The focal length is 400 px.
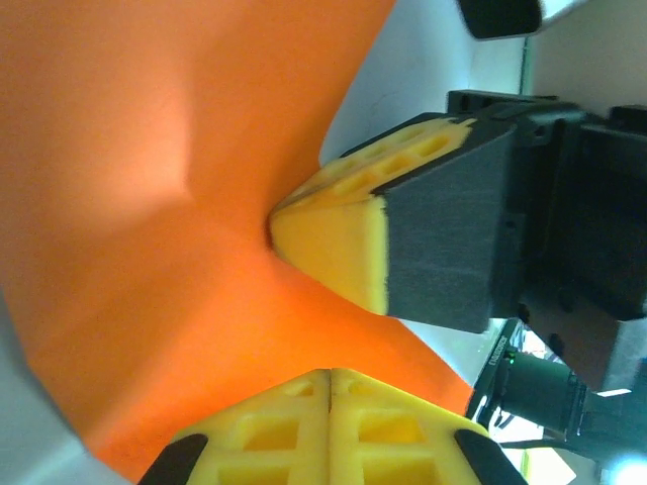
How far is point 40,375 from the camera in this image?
0.260 feet

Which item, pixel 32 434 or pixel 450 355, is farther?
pixel 450 355

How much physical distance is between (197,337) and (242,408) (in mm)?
41

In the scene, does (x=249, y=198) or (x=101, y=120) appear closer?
(x=101, y=120)

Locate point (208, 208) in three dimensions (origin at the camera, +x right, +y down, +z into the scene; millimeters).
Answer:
(-31, -9, 105)

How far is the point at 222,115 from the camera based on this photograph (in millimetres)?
104

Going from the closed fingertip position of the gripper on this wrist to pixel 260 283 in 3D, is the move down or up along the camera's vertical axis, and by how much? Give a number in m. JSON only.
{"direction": "up", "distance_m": 0.022}

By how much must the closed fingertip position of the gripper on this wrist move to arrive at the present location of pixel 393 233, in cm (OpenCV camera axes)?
(1.6, -3.7, 0.8)

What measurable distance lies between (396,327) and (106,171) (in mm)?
164

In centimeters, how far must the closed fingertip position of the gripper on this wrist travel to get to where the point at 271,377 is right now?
4.8

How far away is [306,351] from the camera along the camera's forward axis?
0.491 ft

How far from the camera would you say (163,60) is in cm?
8.9

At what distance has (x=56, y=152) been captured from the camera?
76mm

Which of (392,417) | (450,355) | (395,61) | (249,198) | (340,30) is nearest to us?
(392,417)

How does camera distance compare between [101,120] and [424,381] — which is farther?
[424,381]

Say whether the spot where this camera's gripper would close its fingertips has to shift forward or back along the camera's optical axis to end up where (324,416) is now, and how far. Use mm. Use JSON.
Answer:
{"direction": "back", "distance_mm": 24}

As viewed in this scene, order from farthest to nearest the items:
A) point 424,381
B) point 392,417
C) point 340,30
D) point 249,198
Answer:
point 424,381
point 340,30
point 249,198
point 392,417

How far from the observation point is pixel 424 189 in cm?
9.8

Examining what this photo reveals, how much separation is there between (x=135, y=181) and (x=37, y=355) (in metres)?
0.040

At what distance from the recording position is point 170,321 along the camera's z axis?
0.101 metres

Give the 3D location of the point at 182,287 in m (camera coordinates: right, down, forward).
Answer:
(-0.037, 0.012, 0.103)

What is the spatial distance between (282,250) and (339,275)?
21mm

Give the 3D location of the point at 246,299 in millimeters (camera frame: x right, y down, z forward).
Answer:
(-24, 18, 121)

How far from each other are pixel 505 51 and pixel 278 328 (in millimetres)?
270

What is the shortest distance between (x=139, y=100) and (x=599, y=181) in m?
0.111

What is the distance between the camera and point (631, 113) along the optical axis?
9.9 cm

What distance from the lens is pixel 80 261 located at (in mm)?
82
